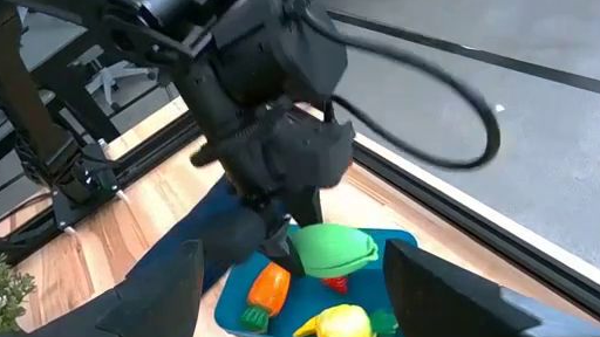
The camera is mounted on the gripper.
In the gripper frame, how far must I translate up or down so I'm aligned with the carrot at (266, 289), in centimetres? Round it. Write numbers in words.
down: nineteen centimetres
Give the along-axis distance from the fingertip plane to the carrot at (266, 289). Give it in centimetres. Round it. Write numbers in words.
twenty-five centimetres
